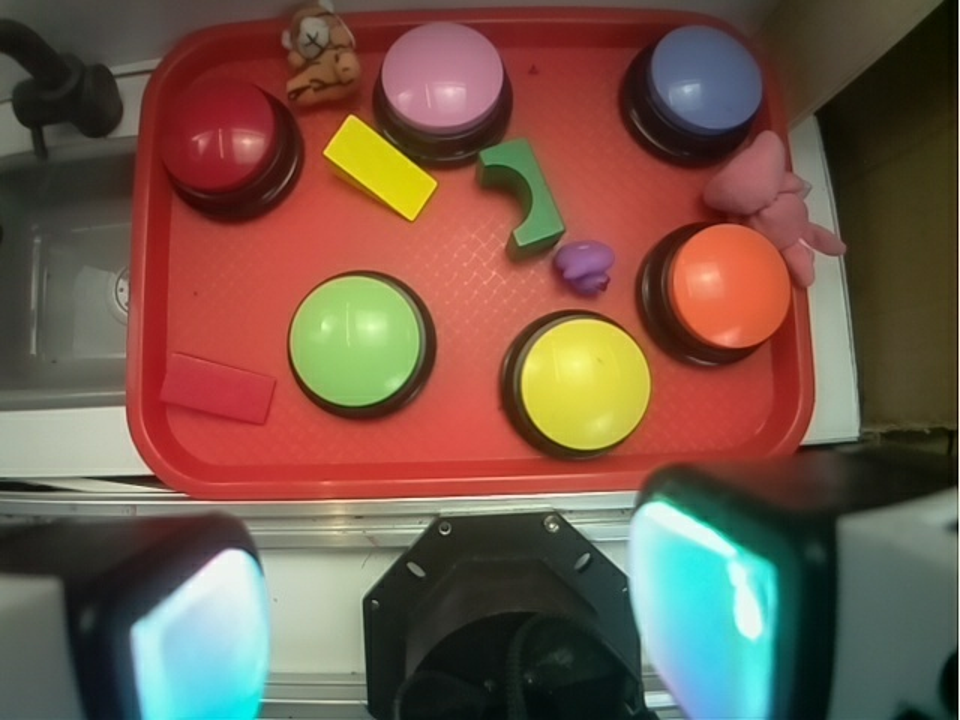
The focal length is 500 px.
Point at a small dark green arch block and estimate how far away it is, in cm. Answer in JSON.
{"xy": [524, 204], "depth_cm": 28.9}
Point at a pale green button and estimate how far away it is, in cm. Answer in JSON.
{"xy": [357, 342], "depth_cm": 26.0}
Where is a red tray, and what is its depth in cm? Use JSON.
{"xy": [450, 441], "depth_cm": 29.0}
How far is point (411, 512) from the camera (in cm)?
28.6
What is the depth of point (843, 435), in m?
0.299
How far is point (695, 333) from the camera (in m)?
0.268
